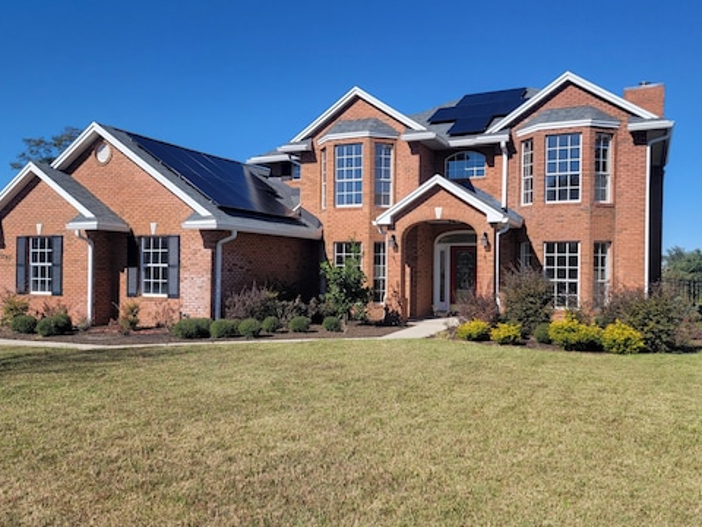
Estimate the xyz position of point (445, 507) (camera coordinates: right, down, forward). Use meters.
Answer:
(0.76, 1.97, 4.87)

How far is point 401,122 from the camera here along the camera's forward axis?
795 inches

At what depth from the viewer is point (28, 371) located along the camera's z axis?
10.2 meters

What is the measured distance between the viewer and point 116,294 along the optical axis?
1820cm

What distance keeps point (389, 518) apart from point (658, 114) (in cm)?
1908

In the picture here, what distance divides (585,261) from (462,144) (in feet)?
17.9

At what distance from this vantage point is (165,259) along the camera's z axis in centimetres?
1746

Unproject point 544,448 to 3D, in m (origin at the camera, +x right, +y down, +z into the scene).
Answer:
(2.03, 1.95, 6.43)

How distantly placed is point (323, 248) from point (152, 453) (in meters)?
15.3

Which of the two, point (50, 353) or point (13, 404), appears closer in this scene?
point (13, 404)

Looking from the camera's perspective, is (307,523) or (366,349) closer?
(307,523)

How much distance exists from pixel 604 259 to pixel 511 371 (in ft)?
32.0

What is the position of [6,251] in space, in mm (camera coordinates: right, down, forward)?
(-11327, -409, 18787)

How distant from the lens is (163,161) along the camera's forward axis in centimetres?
1836

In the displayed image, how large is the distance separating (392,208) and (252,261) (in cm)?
468

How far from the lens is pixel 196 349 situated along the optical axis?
43.3ft

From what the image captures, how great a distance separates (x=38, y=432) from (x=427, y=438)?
14.3 ft

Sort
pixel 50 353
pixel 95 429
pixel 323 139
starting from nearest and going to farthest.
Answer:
pixel 95 429, pixel 50 353, pixel 323 139

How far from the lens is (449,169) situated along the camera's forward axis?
21.3 meters

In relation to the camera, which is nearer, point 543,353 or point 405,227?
point 543,353

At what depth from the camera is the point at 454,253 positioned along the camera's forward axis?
21662mm

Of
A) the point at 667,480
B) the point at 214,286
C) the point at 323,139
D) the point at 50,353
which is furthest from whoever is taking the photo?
the point at 323,139

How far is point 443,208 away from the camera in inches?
715
